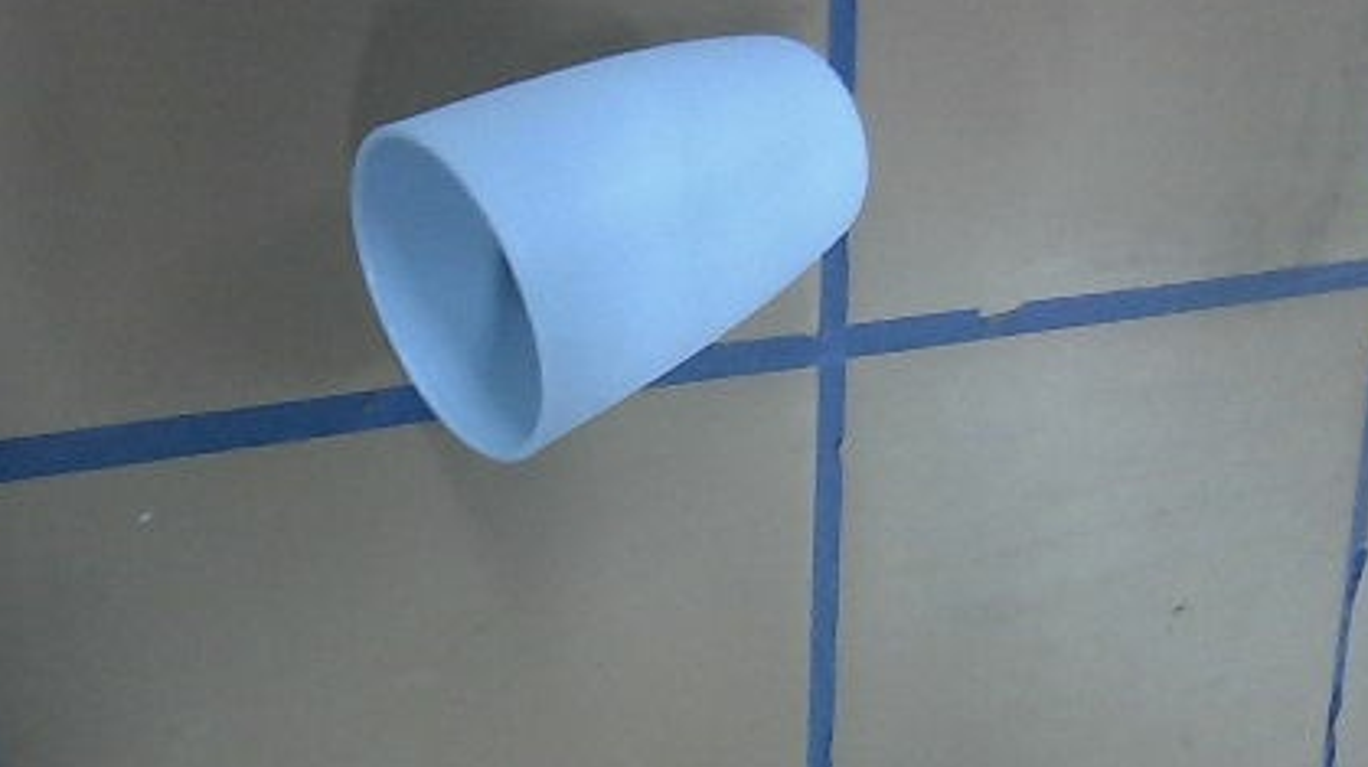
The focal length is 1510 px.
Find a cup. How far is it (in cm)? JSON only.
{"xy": [572, 226], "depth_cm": 29.6}
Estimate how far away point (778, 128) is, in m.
0.331
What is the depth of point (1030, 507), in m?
0.463
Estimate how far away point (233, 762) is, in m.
0.336
